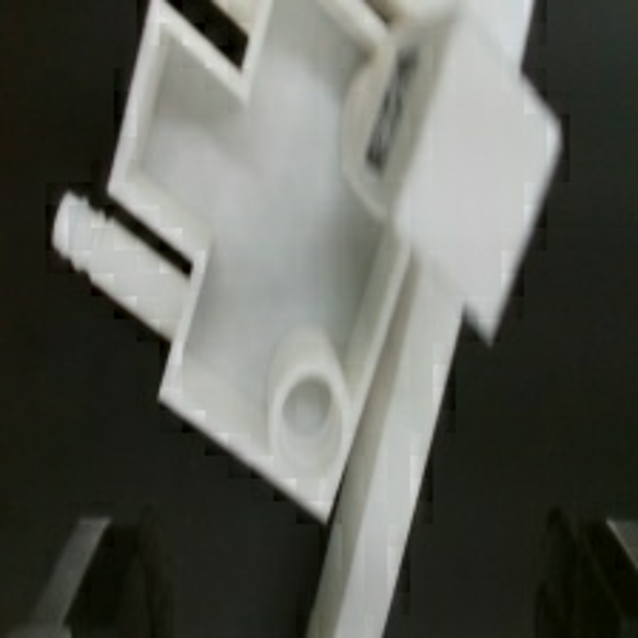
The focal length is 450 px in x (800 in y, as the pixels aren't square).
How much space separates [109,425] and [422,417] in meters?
0.132

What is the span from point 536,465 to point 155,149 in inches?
7.84

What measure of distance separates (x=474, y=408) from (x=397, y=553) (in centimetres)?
5.9

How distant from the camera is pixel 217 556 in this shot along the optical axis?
210 mm

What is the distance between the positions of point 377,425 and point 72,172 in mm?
132

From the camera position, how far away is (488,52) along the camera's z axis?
4.07 inches

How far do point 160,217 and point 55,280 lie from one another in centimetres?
5.3

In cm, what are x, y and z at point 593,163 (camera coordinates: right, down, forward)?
(12.5, -3.9, 21.0)

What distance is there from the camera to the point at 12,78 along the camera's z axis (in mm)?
166

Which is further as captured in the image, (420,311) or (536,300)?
(536,300)

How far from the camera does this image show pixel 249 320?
0.637ft

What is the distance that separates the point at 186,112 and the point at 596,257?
0.628 feet

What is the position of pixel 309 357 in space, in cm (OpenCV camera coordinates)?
(-0.6, 1.0, 18.1)

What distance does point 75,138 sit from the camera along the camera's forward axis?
173 mm

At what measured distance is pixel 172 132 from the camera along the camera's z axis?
0.177m

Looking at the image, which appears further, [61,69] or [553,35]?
[553,35]

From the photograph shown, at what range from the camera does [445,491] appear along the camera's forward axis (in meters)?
0.224

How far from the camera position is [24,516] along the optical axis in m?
0.193

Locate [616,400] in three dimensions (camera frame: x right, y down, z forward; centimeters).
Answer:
(15.0, 2.5, 23.1)

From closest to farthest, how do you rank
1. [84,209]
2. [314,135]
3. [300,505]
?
[84,209], [314,135], [300,505]

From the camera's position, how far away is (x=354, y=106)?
0.171 metres

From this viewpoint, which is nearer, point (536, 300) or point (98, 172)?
point (98, 172)

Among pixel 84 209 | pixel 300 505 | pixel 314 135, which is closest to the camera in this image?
pixel 84 209
